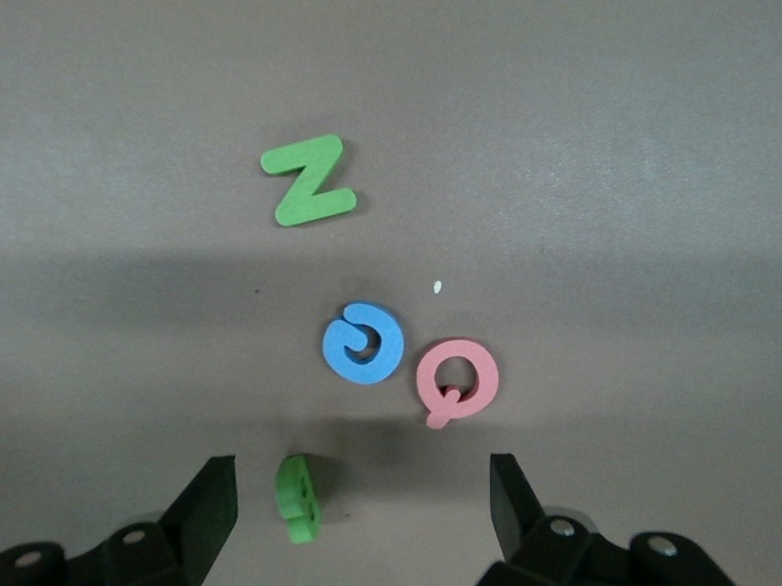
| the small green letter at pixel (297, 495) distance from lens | 0.177 m. |
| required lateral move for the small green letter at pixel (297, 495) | Left. |
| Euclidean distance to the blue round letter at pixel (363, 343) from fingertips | 0.046 m. |
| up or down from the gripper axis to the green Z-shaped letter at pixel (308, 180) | Up. |
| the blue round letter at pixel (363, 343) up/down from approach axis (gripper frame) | 0.038 m up. |
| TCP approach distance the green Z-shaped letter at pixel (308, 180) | 0.026 m. |
